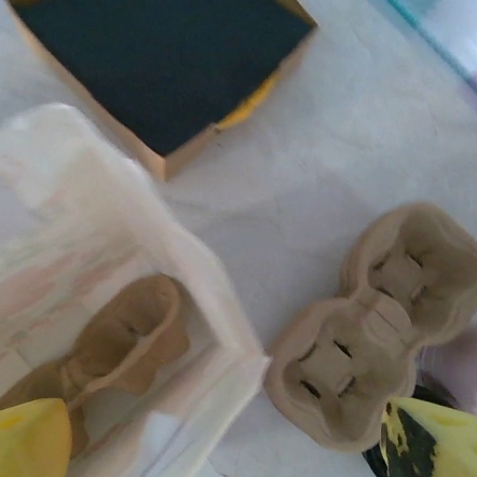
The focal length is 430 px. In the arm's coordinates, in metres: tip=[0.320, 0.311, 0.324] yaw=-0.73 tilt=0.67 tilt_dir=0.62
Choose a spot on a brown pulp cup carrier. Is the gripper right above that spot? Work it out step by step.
Brown pulp cup carrier: pixel (413, 272)
Where the gripper would land: (167, 364)
Gap right in the picture ≈ 0.221 m
Gap up in the picture ≈ 0.078 m
Picture right, in the arm's axes = (cos(yaw), sin(yaw)) = (cos(-0.73), sin(-0.73)) = (0.745, -0.667)
Picture up, in the arm's axes = (-sin(yaw), cos(yaw)) = (0.667, 0.745)
Move = gap right · picture right + gap up · picture up = 0.221 · (0.745, -0.667) + 0.078 · (0.667, 0.745) = (0.217, -0.089) m
Target = tip + move = (0.320, 0.311) + (0.217, -0.089) = (0.537, 0.222) m
Distance to move = √(0.217² + (-0.089)²) = 0.235 m
Lined up (within 0.02 m)? 0.235 ≥ 0.02, so no
